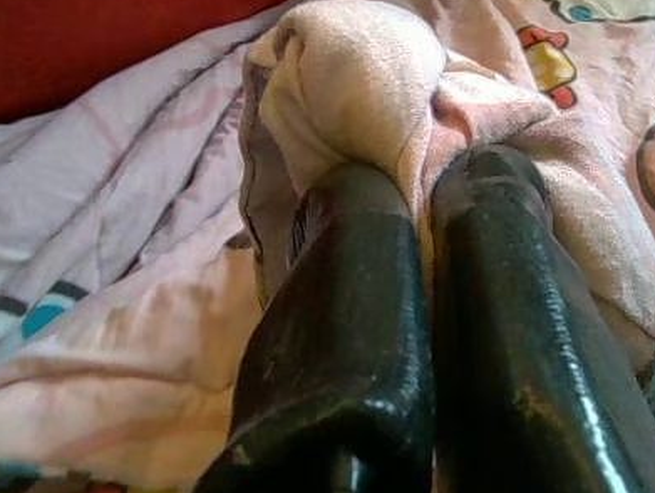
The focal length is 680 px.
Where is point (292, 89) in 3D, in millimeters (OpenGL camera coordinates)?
(-5, 23, -98)

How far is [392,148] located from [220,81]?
50.7cm

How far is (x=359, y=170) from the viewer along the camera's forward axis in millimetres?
87

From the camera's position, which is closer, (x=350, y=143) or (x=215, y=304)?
(x=350, y=143)

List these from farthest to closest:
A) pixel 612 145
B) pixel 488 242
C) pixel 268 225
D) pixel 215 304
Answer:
1. pixel 612 145
2. pixel 215 304
3. pixel 268 225
4. pixel 488 242

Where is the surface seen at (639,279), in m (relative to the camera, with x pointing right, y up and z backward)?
(0.046, -0.005, -0.098)

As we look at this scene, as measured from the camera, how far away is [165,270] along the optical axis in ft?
1.347

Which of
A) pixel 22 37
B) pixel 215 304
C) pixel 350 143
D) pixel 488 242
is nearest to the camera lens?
pixel 488 242

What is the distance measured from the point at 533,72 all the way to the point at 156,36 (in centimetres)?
34.7

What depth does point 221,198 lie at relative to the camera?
49.6 centimetres

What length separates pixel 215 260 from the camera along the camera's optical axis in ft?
1.314

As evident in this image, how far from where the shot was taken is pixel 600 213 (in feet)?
0.334

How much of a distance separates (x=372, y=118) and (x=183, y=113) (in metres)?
0.468

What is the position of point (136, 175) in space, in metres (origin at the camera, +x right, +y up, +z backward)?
(-0.135, 0.051, -0.482)

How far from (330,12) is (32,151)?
1.358 feet

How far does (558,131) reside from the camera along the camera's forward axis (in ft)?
0.379

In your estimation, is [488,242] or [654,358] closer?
[488,242]

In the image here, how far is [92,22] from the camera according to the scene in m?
0.490

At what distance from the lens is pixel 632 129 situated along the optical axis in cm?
57.6

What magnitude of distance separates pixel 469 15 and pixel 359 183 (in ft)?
2.138

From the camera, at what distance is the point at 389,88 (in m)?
0.089

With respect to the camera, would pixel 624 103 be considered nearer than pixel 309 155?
No
